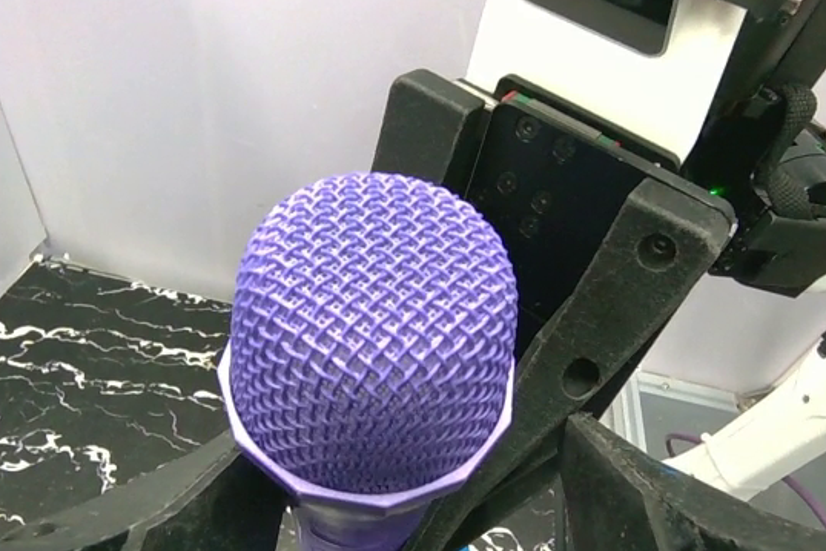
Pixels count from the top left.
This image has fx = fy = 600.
fingers to the purple microphone how far
(Unit: meters)
~0.075 meters
